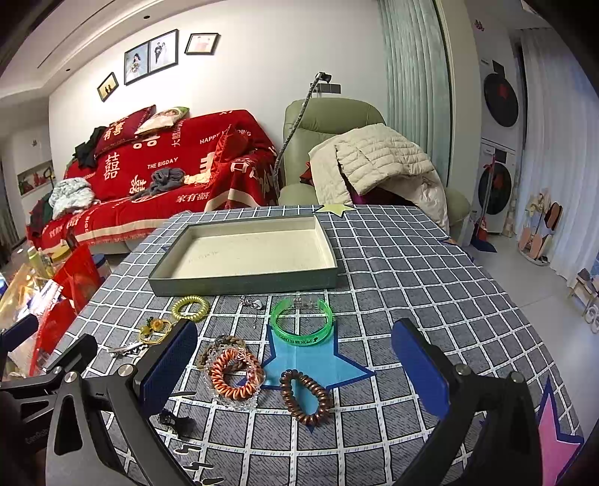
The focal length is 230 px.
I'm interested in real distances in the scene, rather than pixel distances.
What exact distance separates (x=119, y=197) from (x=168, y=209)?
95.3 cm

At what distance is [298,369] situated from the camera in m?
0.218

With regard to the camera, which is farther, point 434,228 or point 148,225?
point 148,225

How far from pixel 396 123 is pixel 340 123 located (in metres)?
0.574

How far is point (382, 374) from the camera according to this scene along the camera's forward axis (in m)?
0.202

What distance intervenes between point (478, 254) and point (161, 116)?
2.778m

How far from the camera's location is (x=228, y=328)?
10.62 inches

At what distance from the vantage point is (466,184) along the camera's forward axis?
115.0cm

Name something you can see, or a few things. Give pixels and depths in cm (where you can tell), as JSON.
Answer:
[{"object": "yellow flower tie", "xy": [155, 328]}, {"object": "tray", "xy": [239, 279], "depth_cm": 30.8}]

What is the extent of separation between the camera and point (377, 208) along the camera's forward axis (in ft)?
2.000

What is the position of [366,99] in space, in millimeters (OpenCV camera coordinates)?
(625, -1328, 1560)

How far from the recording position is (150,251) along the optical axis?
1.484 feet

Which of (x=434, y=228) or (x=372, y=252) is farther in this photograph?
(x=434, y=228)

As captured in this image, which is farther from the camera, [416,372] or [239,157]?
[239,157]

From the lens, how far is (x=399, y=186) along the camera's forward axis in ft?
2.609

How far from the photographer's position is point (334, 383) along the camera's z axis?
0.200 m

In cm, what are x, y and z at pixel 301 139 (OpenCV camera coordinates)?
(4.9, -71.9, 129.6)

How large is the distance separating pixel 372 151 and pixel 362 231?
0.454 meters
